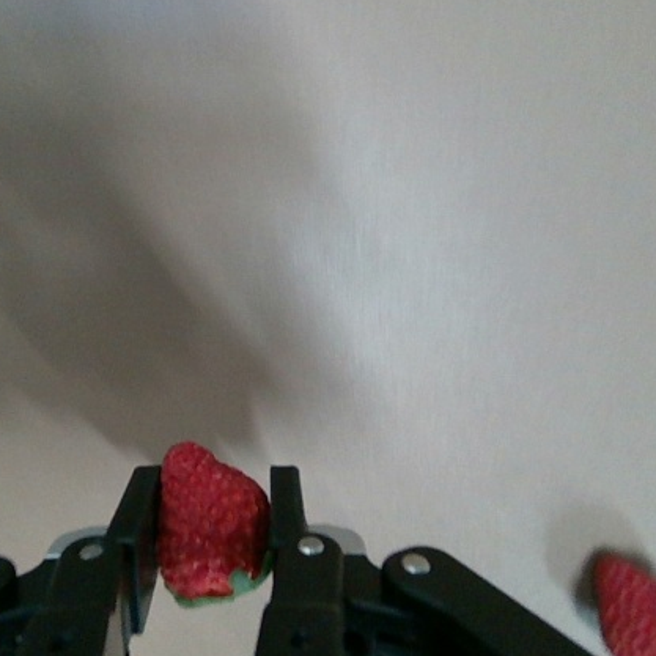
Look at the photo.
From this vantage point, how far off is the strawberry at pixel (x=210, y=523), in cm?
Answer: 13.2cm.
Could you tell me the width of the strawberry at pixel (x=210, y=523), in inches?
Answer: 1.0in.
